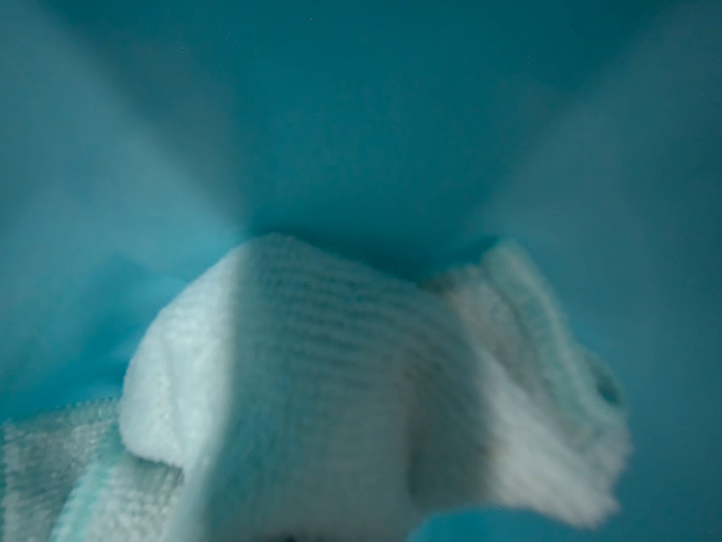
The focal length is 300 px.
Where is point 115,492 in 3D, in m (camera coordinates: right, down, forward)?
(-0.059, 0.049, 0.067)

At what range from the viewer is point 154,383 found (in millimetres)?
65

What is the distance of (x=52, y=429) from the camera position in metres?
0.077

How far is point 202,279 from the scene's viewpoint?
0.062 meters

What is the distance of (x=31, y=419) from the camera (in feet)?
0.249

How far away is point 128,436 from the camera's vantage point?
6.7 centimetres

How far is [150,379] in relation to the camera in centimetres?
6.5

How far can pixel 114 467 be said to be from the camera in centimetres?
6.8

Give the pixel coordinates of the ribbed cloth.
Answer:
(329,375)

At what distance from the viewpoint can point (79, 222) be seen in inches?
2.12

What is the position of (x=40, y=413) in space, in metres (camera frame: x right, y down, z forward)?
(-0.092, 0.038, 0.077)
